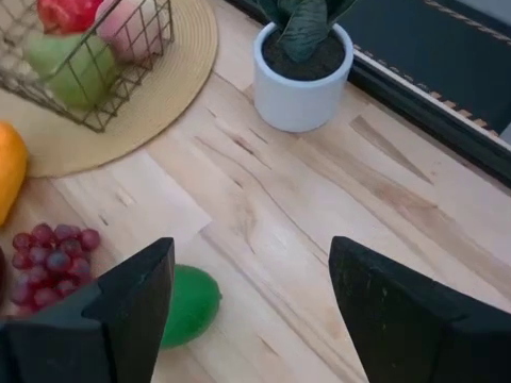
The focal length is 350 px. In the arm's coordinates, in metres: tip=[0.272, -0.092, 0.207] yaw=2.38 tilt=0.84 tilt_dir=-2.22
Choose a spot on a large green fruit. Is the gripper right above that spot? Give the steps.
Large green fruit: at (48, 48)
Spot straight below the gripper: (262, 327)
Offset right in the picture ≈ -0.207 m
Offset up in the picture ≈ 0.264 m
Picture right, in the arm's axes = (cos(yaw), sin(yaw)) = (cos(2.38), sin(2.38)) = (-0.724, 0.690)
Picture up, in the arm's axes = (-sin(yaw), cos(yaw)) = (-0.690, -0.724)
Move = offset right · picture right + offset up · picture up = -0.207 · (-0.724, 0.690) + 0.264 · (-0.690, -0.724) = (-0.032, -0.334) m
New position = tip + move = (0.272, -0.092) + (-0.032, -0.334) = (0.240, -0.426) m
Length of the move = √((-0.032)² + (-0.334)²) = 0.336 m
Lined up (within 0.02 m)? 0.336 ≥ 0.02, so no
